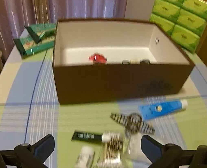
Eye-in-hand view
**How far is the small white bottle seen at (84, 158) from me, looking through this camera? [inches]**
Roughly 9.6 inches.

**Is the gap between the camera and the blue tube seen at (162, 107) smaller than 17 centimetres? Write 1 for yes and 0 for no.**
0

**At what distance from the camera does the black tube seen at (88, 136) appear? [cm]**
I'd estimate 28.7 centimetres.

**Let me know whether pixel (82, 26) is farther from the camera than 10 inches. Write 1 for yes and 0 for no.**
1

